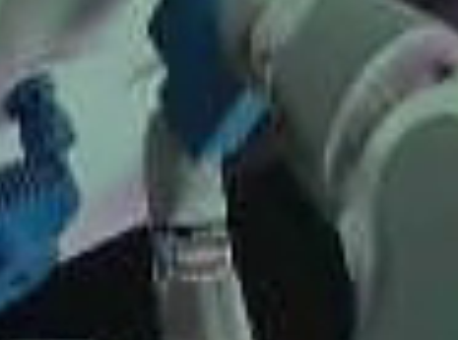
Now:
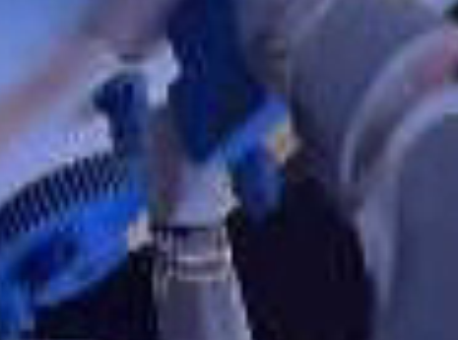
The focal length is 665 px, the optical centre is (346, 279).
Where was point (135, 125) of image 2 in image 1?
[52, 129]
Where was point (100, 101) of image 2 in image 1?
[10, 108]
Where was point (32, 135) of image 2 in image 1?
out of view
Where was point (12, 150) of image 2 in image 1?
out of view
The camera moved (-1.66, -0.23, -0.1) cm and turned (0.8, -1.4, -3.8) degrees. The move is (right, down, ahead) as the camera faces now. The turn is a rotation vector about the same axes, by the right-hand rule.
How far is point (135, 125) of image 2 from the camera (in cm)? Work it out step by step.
In image 1: (52, 129)
Lens distortion: too large to triangulate
Estimated depth ≈ 15.4 cm
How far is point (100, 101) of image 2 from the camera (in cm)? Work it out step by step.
In image 1: (10, 108)
Lens distortion: too large to triangulate
Estimated depth ≈ 15.4 cm
